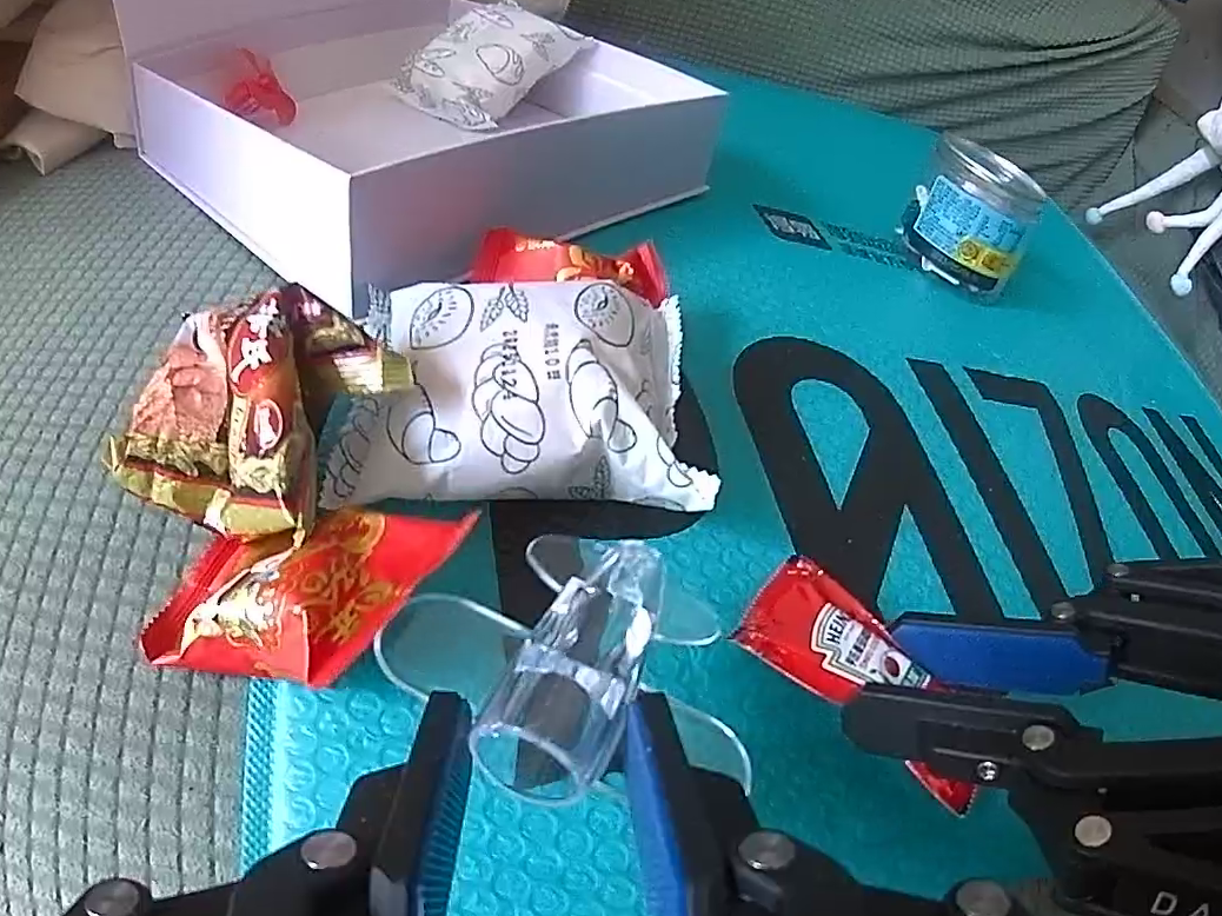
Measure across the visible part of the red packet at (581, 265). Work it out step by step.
Real size ~ 6.8 cm
Edge pixels: (478, 252), (666, 276)
Size in pixels = sqrt((666 - 478)**2 + (276 - 252)**2) = 190 px
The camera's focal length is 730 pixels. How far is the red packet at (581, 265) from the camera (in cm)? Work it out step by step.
Depth = focal length * real size / size in pixels = 730 * 6.8 / 190 = 26.1 cm
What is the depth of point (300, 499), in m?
0.155
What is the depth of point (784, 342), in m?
0.285
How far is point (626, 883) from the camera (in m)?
0.145
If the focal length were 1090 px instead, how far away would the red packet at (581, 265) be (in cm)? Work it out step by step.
Depth = focal length * real size / size in pixels = 1090 * 6.8 / 190 = 39.0 cm
